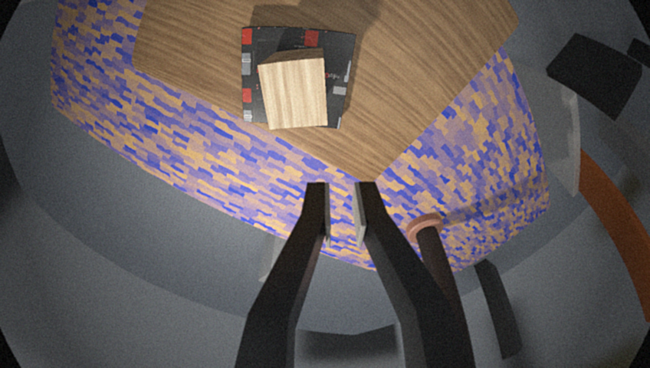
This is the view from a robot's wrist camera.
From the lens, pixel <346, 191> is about 39.4 centimeters away.
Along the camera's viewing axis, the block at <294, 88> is 16.8 centimeters out.
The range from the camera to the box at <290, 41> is 20.4 centimeters.
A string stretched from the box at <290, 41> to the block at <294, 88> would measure 8.7 centimeters.
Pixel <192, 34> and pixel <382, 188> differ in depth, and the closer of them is pixel <192, 34>.
